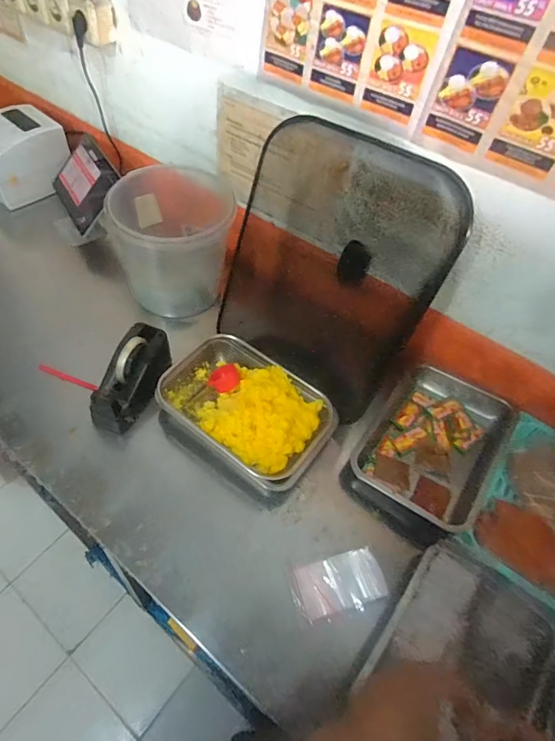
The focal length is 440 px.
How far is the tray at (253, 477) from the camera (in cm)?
83.0
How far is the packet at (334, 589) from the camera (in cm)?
67.0
